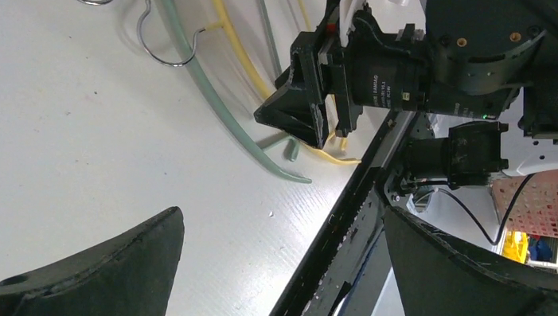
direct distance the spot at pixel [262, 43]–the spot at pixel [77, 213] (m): 0.24
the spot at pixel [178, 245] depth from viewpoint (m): 0.14
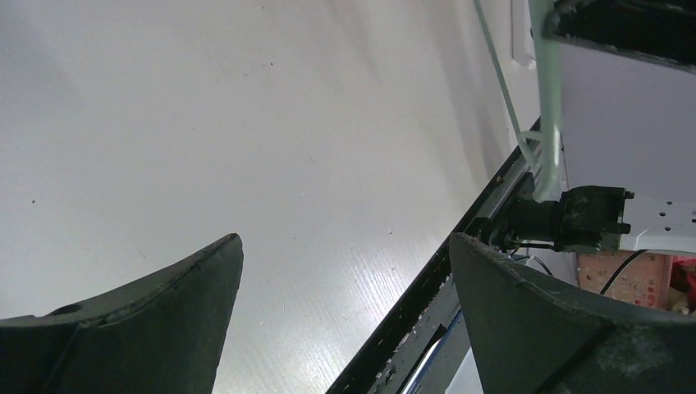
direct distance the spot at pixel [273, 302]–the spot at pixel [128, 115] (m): 0.16
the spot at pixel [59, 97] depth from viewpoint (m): 0.18
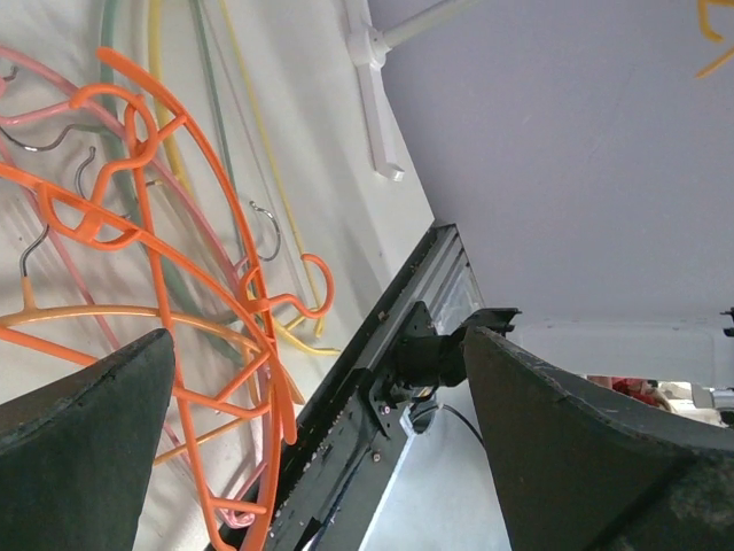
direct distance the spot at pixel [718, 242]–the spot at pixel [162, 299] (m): 0.75
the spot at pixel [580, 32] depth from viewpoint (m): 0.65
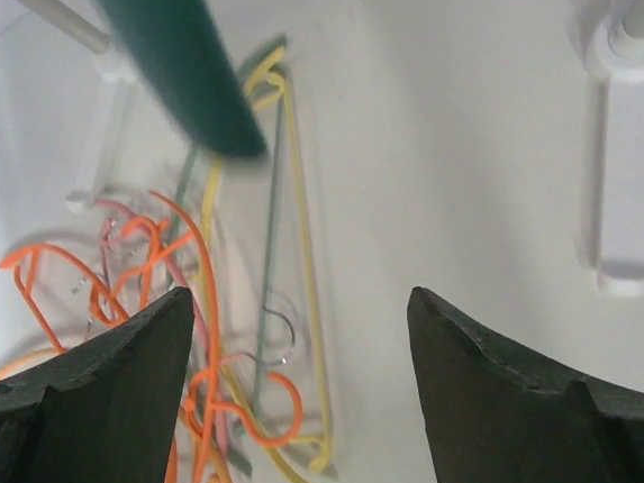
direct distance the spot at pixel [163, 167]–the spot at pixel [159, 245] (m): 0.09
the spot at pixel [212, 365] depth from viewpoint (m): 0.42
